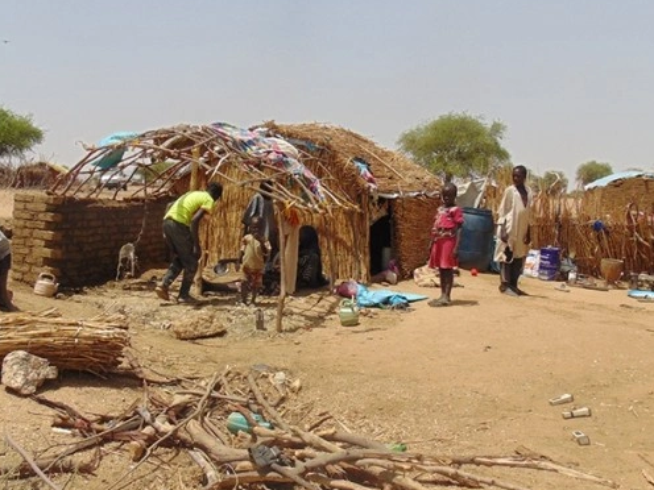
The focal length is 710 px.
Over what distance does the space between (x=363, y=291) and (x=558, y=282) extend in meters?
4.57

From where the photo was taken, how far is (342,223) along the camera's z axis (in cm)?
1027

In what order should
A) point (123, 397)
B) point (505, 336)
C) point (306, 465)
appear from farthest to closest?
point (505, 336)
point (123, 397)
point (306, 465)

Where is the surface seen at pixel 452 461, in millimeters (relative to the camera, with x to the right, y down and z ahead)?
(624, 1078, 3606)

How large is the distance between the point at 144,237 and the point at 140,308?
8.29 ft

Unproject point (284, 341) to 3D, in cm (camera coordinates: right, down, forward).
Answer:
(-42, 95, 700)

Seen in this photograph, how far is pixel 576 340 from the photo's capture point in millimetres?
6604

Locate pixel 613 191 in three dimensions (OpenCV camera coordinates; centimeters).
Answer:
(802, -150, 2057)

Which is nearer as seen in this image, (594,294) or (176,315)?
(176,315)

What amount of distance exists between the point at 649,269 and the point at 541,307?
178 inches

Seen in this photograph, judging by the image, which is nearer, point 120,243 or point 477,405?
point 477,405

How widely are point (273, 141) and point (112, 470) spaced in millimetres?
6467

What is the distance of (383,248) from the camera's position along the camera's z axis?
37.6 feet

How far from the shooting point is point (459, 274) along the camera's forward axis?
1180 centimetres

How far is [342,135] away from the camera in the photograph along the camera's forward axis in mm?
11339

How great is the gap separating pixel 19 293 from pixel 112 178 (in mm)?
2252

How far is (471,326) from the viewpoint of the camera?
7.18 metres

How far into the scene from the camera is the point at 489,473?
401 cm

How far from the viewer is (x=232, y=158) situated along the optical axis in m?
8.60

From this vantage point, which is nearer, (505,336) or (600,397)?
(600,397)

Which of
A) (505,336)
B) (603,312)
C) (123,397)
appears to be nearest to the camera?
(123,397)

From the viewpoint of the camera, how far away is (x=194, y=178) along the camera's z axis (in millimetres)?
9104

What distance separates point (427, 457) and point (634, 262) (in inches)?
383
